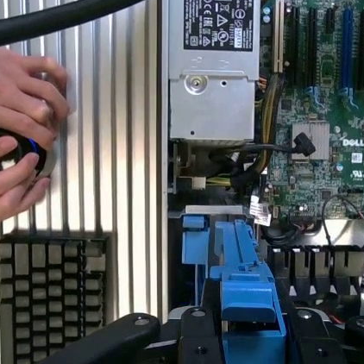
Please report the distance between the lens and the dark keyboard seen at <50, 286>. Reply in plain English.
Looks like 16.0 inches.
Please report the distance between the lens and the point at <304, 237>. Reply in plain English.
Looks like 15.9 inches.
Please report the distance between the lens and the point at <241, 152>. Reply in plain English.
Looks like 15.9 inches.
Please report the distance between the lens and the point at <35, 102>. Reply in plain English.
Looks like 15.0 inches.
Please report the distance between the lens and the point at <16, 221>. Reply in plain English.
Looks like 17.4 inches.
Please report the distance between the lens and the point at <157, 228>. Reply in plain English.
Looks like 16.8 inches.
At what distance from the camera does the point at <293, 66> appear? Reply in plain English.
Its depth is about 15.1 inches.
